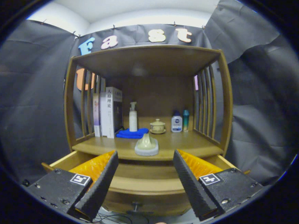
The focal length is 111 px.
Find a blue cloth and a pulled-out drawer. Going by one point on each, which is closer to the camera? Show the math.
Blue cloth: at (131, 133), depth ≈ 49.7 cm
Pulled-out drawer: at (144, 178), depth ≈ 29.9 cm
Depths: 29.9 < 49.7
Closer: pulled-out drawer
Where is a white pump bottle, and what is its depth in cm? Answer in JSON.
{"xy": [133, 116], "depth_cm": 58.7}
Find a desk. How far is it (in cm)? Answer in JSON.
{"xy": [192, 144], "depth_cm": 36.3}
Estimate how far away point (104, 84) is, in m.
0.614
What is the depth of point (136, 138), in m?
0.477
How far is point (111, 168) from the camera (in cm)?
10.2
